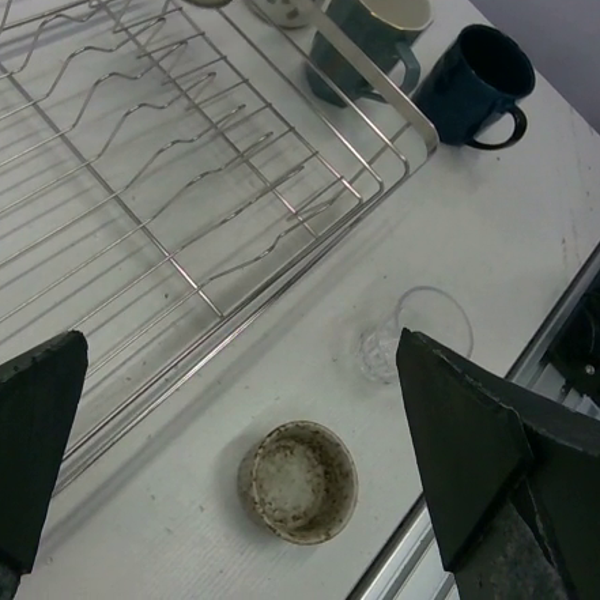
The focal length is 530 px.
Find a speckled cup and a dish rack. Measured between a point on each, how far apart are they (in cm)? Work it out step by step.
Speckled cup: pixel (298, 476), depth ≈ 36.3 cm
Dish rack: pixel (64, 151), depth ≈ 40.4 cm
Difference across the image ≈ 29.2 cm
Depth difference = 40.4 − 36.3 = 4.1 cm
Total distance = √(difference across the image² + depth difference²) = √(29.2² + 4.1²) = 29.5 cm
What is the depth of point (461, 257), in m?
0.506
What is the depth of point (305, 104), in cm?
51.2
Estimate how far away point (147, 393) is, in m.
0.356
